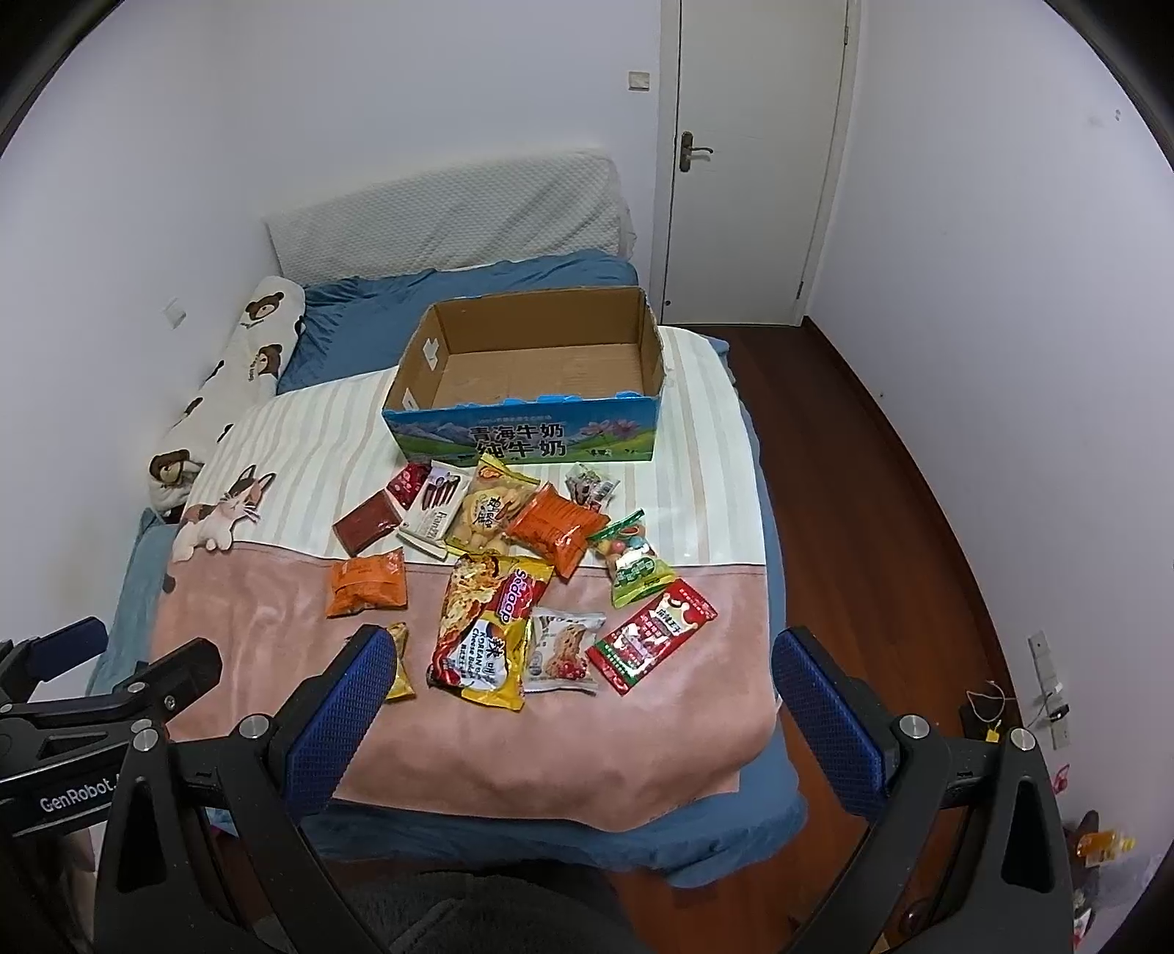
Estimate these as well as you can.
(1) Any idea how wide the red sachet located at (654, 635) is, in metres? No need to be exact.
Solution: Roughly 0.05 metres.
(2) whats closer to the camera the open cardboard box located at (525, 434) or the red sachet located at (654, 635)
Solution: The red sachet.
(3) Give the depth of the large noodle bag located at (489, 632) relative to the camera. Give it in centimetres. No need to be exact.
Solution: Roughly 43 centimetres.
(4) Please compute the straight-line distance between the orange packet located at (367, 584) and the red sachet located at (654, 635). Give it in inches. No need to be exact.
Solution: Roughly 12 inches.
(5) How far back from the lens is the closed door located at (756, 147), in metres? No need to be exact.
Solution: Roughly 1.32 metres.
